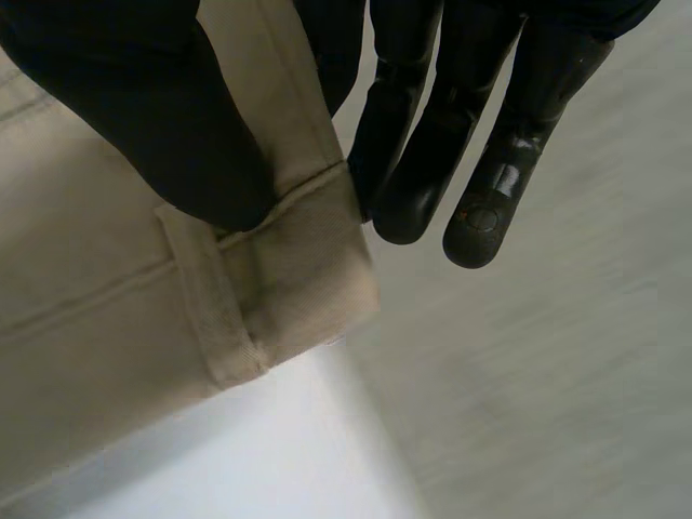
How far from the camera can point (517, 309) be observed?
0.505 meters

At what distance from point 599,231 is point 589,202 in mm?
34

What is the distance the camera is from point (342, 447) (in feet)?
1.724

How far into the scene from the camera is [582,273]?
477 millimetres

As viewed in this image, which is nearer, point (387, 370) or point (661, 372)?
point (661, 372)

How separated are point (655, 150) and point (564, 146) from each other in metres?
0.087

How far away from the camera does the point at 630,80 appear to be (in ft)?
1.489

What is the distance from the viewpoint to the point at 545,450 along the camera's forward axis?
1.631ft

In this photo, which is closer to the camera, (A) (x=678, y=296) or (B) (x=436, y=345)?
(A) (x=678, y=296)

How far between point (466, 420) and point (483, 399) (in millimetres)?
35

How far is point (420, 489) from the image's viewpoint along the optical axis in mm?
557

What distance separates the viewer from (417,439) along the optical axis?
55.7cm

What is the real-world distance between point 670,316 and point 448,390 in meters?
0.256

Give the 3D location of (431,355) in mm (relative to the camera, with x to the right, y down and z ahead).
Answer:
(115, 127, 547)

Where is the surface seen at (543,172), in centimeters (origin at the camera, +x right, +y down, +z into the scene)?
(23.3, -9.7, 49.1)

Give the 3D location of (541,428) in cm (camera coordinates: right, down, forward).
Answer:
(23.4, 20.4, 49.8)

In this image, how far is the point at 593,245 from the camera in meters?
0.472

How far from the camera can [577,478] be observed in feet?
1.589

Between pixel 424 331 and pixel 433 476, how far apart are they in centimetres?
19.0

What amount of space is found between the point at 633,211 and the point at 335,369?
40.8 centimetres
